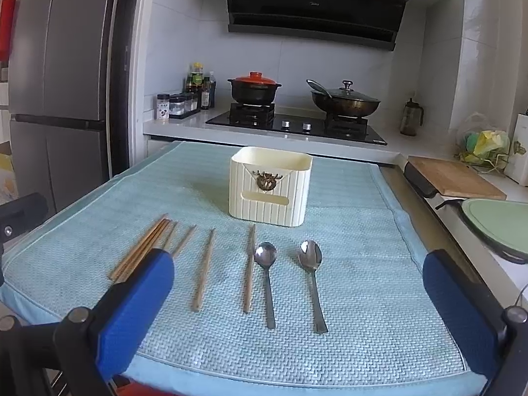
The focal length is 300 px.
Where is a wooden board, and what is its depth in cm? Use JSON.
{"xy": [453, 178], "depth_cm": 79.5}
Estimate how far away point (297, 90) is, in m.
1.649
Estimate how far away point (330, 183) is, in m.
0.886
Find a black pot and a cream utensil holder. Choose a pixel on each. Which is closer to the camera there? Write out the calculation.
Black pot: at (248, 90), depth: about 132.6 cm
Cream utensil holder: at (267, 181), depth: about 59.5 cm
Depths: 59.5 < 132.6
Closer: cream utensil holder
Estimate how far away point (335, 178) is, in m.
0.941
